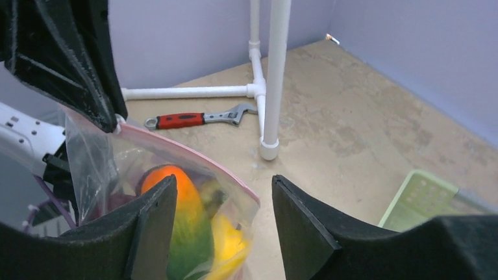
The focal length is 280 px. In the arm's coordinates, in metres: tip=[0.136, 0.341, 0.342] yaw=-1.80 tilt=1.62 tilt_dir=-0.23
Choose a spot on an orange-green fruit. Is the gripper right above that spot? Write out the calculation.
Orange-green fruit: pixel (191, 247)
Going straight down, the gripper lands: below the image
Gap right in the image ≈ -0.034 m
Gap up in the image ≈ 0.023 m
Image right, in the arm's axes = (cos(yaw), sin(yaw)) = (cos(-1.80), sin(-1.80)) = (-0.227, -0.974)
Image up, in the arm's axes = (-sin(yaw), cos(yaw)) = (0.974, -0.227)
Move = gap right * image right + gap up * image up = -0.034 * (-0.227, -0.974) + 0.023 * (0.974, -0.227) = (0.030, 0.028) m
New position = tip + move = (0.136, 0.341) + (0.030, 0.028) = (0.166, 0.369) m
Distance to move = sqrt(0.030^2 + 0.028^2) = 0.041 m
Lined up (within 0.02 m)? 0.041 >= 0.02, so no
